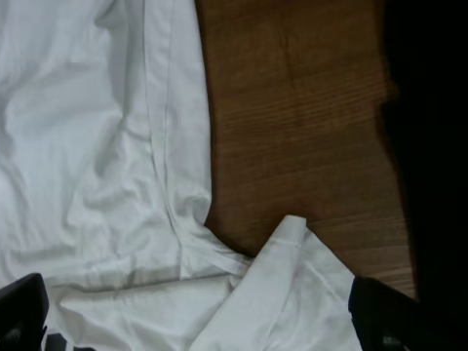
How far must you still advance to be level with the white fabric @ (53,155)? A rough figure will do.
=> Close to 21 centimetres.
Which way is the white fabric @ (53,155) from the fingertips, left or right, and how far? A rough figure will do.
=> Approximately 14 centimetres left.
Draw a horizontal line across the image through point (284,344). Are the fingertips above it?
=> Yes.
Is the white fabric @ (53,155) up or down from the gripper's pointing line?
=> It's down.
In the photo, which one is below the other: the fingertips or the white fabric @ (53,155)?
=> The fingertips appear below the white fabric @ (53,155) in the photo.
